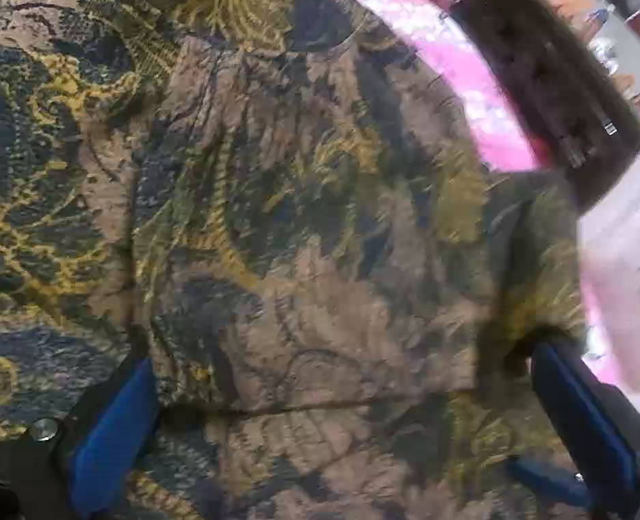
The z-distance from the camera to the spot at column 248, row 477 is one hundred thirteen millimetres.
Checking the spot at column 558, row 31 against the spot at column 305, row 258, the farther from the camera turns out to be the spot at column 558, row 31.
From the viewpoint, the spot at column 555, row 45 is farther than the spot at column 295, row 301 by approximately seven hundred seventy-two millimetres.
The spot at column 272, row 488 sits one hundred sixteen millimetres from the camera.
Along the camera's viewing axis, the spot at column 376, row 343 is one hundred sixty-six millimetres out.
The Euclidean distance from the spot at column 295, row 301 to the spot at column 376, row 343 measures forty-one millimetres.
